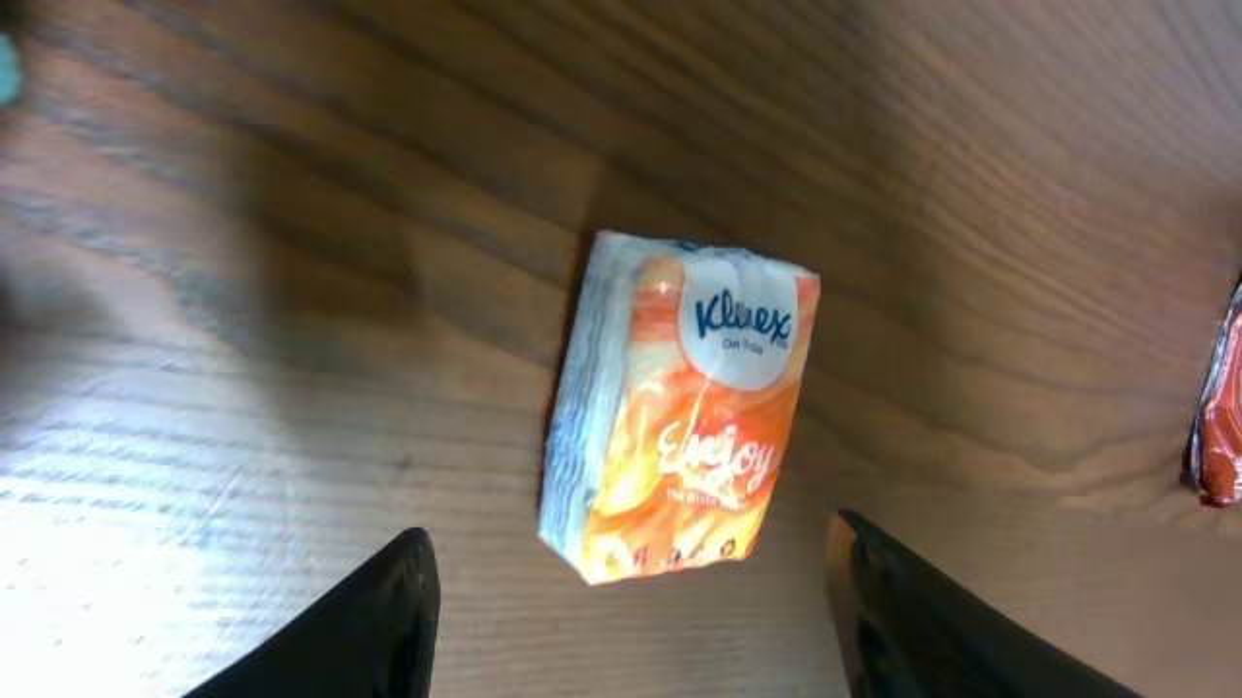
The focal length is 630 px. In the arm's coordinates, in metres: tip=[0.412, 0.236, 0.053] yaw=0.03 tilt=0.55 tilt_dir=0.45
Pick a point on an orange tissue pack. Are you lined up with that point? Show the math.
Orange tissue pack: at (695, 313)
Spot straight below the gripper: (489, 446)
Error right in the picture ≈ 0.032 m
Error up in the picture ≈ 0.035 m
Picture right, in the arm's axes = (cos(yaw), sin(yaw)) = (cos(0.03), sin(0.03)) = (1.000, 0.030)
Picture up, in the arm's axes = (-sin(yaw), cos(yaw)) = (-0.030, 1.000)
Move = error right × picture right + error up × picture up = 0.032 × (1.000, 0.030) + 0.035 × (-0.030, 1.000) = (0.031, 0.036) m
Target = tip + move = (0.412, 0.236) + (0.031, 0.036) = (0.443, 0.272) m
Length of the move = √(0.031² + 0.036²) = 0.048 m
Lined up (within 0.02 m)? 0.048 ≥ 0.02, so no
